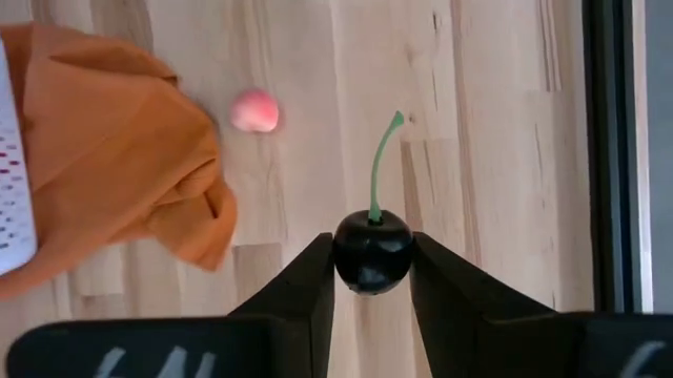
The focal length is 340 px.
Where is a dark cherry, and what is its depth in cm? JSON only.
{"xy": [372, 243], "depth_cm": 9.5}
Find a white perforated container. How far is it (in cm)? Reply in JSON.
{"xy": [17, 224], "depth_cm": 23.7}
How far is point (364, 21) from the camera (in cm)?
25.3
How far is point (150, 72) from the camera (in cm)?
23.8
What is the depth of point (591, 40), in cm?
24.9
